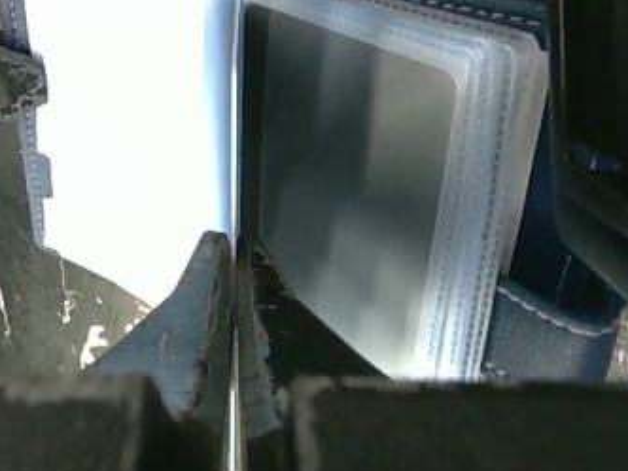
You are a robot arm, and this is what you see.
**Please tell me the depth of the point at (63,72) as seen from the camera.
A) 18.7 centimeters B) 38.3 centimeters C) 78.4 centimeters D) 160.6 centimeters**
A)

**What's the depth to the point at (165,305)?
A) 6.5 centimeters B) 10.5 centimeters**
B)

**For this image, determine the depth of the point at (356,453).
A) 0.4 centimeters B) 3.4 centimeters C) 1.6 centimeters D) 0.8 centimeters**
B)

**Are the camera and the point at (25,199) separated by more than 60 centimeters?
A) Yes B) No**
B)

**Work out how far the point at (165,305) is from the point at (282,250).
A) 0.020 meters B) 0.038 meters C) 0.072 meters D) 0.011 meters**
C)

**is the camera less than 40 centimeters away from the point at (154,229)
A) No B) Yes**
B)

